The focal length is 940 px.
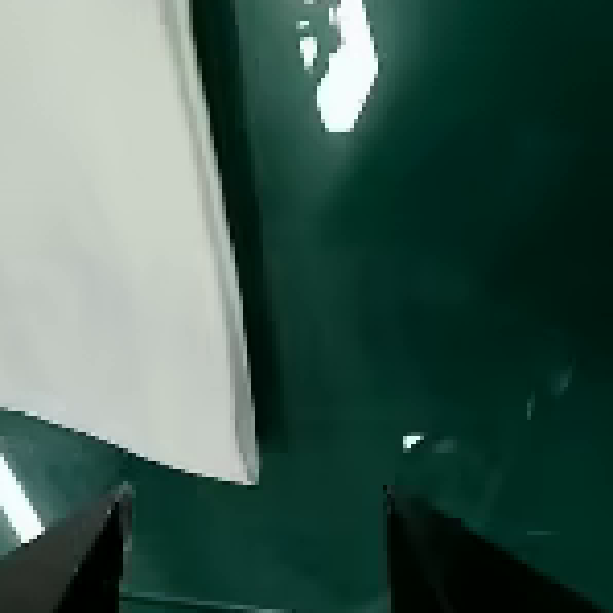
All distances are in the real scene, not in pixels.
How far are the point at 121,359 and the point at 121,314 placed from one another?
0.01m

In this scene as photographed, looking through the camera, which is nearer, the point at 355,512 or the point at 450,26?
the point at 450,26

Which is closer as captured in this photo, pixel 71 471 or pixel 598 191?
pixel 598 191

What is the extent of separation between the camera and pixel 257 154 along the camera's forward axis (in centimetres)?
16.6

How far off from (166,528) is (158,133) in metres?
0.11

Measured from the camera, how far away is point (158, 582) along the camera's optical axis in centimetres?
25.2

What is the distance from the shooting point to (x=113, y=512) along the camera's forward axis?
14.9cm

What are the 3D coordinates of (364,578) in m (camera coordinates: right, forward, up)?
(0.014, 0.226, -0.065)

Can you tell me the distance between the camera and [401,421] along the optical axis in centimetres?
19.3

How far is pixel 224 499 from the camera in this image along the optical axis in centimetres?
22.4

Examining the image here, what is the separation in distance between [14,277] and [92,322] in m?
0.02

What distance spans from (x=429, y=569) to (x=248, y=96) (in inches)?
3.22

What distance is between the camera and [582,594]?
8.15 inches

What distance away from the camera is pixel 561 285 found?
0.17 meters

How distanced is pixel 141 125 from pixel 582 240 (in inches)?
3.03

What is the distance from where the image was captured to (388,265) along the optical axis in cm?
17.2

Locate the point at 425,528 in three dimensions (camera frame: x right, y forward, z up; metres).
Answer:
(0.019, 0.151, -0.035)

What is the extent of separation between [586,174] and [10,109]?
0.10 m

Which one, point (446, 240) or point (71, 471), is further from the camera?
point (71, 471)

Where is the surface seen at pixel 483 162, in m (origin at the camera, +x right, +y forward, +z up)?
(0.028, 0.156, 0.023)

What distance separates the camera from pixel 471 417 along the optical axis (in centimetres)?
18.7
